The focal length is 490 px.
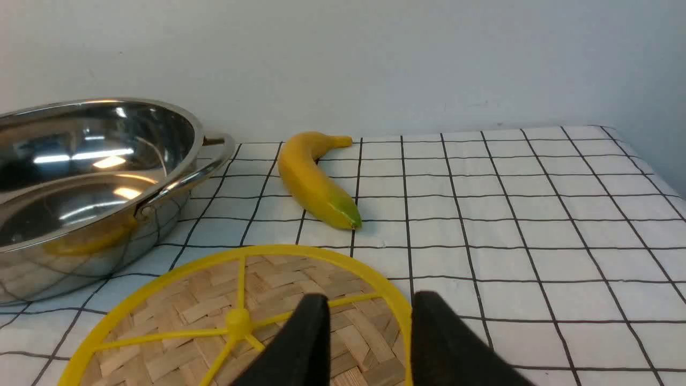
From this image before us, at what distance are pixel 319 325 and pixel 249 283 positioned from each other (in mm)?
248

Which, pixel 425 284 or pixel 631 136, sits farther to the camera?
pixel 631 136

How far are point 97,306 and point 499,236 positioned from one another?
0.319 m

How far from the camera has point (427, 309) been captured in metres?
0.103

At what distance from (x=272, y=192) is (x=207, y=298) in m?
0.179

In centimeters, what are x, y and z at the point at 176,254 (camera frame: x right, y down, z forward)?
(-14.9, 4.5, 40.9)

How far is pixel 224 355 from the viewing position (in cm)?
27.4

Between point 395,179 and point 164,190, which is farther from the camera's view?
point 395,179

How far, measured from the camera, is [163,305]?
0.329 metres

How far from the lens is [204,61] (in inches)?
21.41

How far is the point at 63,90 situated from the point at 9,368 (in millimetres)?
357

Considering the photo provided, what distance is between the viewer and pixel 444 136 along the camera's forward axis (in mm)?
571

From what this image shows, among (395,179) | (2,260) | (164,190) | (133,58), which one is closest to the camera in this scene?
(2,260)

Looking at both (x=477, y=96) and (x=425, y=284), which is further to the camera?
(x=477, y=96)

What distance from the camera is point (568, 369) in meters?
0.293

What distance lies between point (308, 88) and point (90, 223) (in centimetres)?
30.0

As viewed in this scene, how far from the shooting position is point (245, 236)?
0.427 m

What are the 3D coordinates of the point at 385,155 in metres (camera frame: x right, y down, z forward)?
(0.036, -0.051, 0.540)

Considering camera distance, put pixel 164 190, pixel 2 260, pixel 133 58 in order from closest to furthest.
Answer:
pixel 2 260, pixel 164 190, pixel 133 58

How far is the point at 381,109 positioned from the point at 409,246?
22.4 centimetres

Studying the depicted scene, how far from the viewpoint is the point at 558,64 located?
0.542 m

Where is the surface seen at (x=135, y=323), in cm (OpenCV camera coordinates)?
(-14.2, 8.0, 31.9)

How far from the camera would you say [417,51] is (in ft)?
1.756
